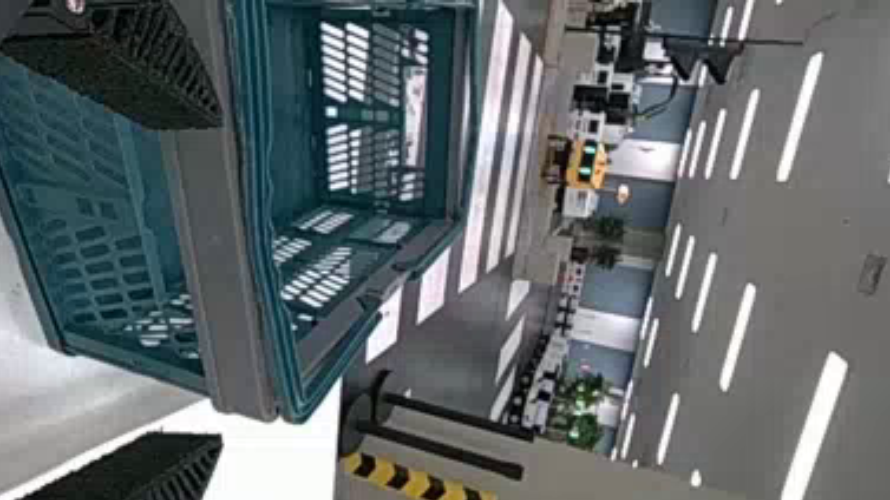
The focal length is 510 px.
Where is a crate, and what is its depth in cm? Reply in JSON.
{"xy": [322, 90], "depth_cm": 47.8}
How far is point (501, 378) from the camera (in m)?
7.47
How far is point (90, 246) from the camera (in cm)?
25.1
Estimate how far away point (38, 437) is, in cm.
29.2
